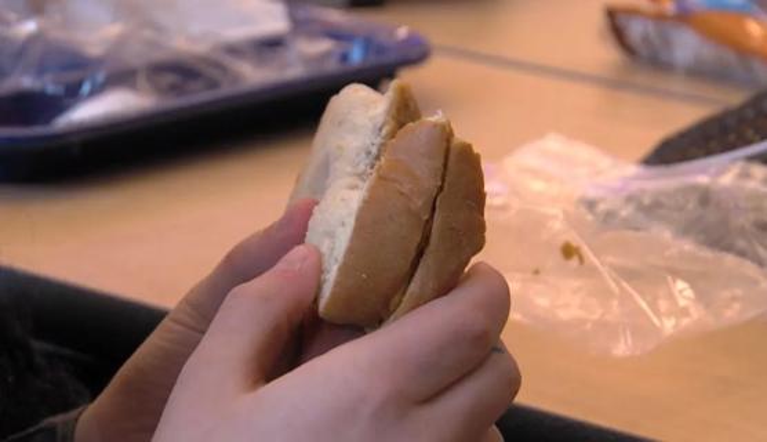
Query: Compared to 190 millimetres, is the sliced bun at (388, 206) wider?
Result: No
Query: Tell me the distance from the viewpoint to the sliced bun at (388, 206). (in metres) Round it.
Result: 0.71 metres
